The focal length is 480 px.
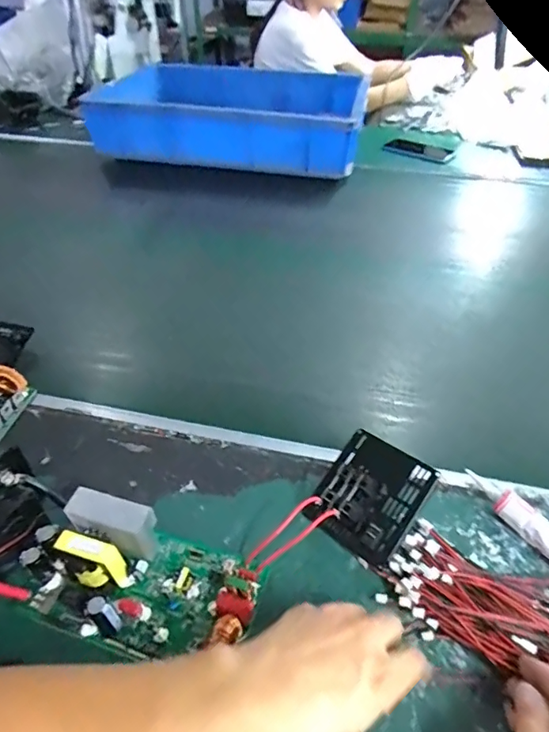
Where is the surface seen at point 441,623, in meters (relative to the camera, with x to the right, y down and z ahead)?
(0.128, 0.196, 0.363)

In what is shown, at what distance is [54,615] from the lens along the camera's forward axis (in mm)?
379

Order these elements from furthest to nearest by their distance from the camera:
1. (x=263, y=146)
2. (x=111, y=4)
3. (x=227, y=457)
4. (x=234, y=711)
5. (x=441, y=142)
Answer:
(x=111, y=4)
(x=441, y=142)
(x=263, y=146)
(x=227, y=457)
(x=234, y=711)

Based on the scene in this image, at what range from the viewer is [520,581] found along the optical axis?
393mm

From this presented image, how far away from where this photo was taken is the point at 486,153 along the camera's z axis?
1.13 m

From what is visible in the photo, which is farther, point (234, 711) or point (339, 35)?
point (339, 35)

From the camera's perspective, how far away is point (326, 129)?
3.013ft

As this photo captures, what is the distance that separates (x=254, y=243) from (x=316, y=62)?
0.65 metres

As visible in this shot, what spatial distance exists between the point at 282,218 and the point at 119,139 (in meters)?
0.39

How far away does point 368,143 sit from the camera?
3.705 feet

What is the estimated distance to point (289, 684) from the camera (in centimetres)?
26.3

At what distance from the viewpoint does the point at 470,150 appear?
113.9cm

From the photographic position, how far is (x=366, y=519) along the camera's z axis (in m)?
0.41

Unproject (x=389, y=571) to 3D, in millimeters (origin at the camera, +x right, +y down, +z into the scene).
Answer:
(95, 170, 393)

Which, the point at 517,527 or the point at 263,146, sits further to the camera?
the point at 263,146

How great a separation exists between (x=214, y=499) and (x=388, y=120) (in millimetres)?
1162

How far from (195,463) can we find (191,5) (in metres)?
2.34

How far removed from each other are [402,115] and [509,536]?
3.959ft

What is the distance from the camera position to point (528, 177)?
1.04m

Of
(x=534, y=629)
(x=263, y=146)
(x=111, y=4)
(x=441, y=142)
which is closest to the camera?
(x=534, y=629)

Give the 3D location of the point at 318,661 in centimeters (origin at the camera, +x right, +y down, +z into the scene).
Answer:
(2.5, 17.1, 27.5)

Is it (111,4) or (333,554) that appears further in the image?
(111,4)

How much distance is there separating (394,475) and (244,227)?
0.84 metres
